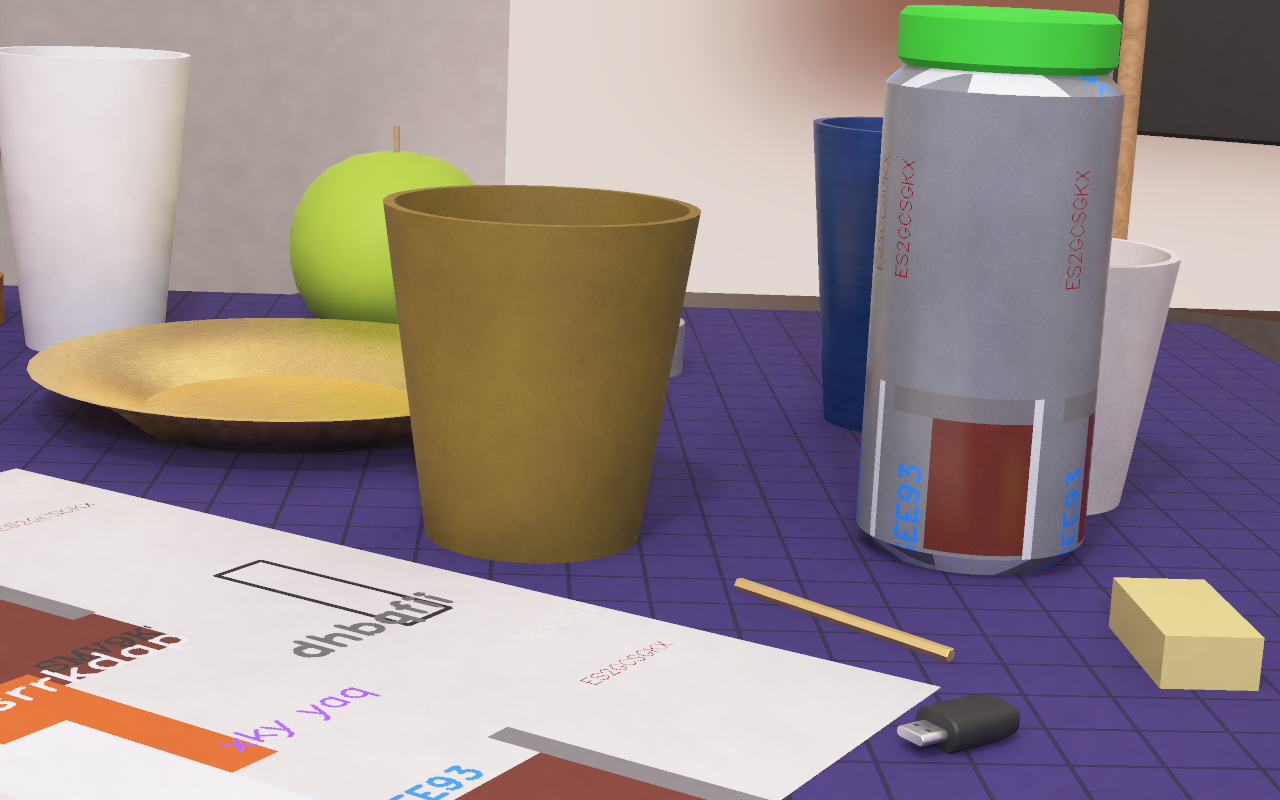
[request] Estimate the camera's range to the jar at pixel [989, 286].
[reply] 0.526 meters
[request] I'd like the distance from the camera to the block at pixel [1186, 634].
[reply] 0.467 meters
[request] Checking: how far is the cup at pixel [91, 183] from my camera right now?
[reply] 0.753 meters
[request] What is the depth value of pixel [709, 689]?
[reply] 0.455 meters
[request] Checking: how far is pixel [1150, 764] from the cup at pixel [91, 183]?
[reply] 0.475 meters
